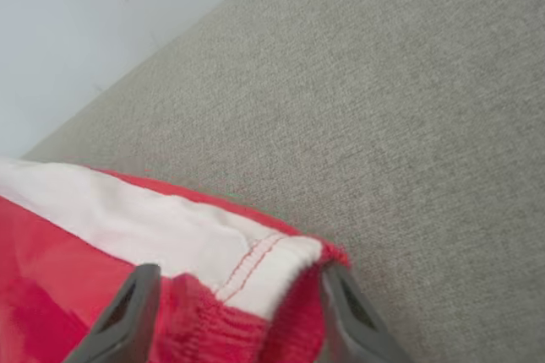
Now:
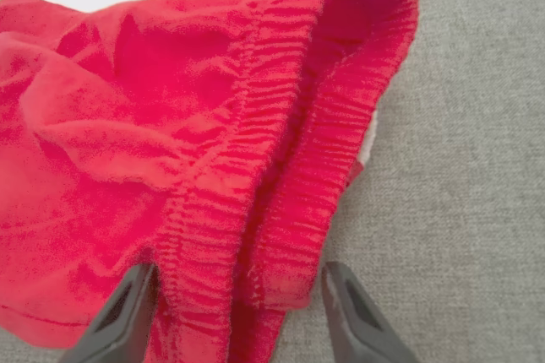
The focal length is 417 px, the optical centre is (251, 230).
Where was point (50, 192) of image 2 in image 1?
out of view
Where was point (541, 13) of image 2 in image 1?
[465, 118]
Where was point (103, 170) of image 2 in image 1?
out of view
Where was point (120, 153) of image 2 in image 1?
out of view
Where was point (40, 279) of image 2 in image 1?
out of view
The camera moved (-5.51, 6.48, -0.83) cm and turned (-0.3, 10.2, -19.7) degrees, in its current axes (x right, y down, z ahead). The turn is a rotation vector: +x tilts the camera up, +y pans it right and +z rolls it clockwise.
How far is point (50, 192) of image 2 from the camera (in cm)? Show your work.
Match in image 1: out of view, so can't triangulate
Depth by eye ~ 13.3 cm
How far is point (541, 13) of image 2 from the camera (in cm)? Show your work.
Match in image 1: (465, 118)
Lens distortion: too large to triangulate
Depth by eye ~ 15.0 cm
